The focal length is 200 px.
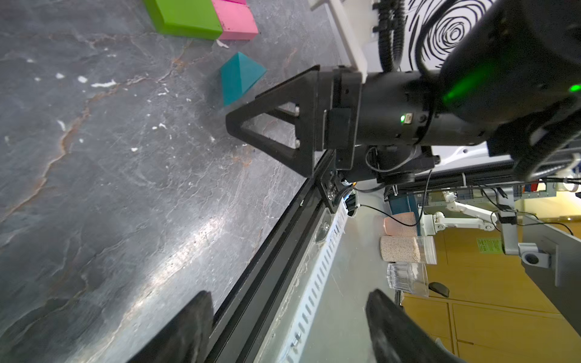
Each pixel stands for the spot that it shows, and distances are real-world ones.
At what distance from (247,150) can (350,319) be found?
1.065 ft

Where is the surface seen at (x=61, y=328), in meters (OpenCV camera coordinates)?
(-0.117, 0.069, 0.104)

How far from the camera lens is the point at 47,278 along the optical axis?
0.102 meters

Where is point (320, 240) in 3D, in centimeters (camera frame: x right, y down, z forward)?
(4.8, 8.1, 30.8)

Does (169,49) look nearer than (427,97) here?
No

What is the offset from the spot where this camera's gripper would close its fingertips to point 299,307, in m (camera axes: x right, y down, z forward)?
(0.013, 0.092, 0.154)

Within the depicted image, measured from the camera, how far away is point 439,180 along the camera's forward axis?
24.17 inches

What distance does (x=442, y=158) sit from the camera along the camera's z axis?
304mm

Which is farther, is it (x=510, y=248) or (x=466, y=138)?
(x=510, y=248)

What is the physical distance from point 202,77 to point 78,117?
0.331 ft

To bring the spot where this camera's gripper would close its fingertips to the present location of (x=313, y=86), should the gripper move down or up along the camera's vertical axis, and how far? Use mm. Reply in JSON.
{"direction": "up", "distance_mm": 105}

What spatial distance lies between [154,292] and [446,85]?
9.02 inches

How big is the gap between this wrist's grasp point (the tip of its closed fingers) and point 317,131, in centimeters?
9.4

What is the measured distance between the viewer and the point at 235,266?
7.52 inches

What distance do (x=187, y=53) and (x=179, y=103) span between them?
0.158 feet

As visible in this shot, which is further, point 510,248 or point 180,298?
point 510,248

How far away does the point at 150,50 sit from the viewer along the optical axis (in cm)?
15.8

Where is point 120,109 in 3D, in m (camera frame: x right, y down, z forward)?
(-0.113, -0.047, 0.137)

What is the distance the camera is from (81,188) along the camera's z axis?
0.382 ft

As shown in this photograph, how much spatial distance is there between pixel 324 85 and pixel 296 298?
0.738 ft

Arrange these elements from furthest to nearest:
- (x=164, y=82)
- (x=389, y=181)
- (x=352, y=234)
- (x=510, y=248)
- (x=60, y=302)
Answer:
1. (x=510, y=248)
2. (x=352, y=234)
3. (x=389, y=181)
4. (x=164, y=82)
5. (x=60, y=302)

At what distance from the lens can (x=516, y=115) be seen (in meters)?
0.105

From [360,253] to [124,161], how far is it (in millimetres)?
429

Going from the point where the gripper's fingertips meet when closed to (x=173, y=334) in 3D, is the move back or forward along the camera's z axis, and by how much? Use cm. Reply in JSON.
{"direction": "back", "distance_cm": 2.8}

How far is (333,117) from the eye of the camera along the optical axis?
0.456 ft

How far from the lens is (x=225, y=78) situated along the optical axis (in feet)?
0.673

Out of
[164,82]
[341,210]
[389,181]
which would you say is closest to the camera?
[164,82]
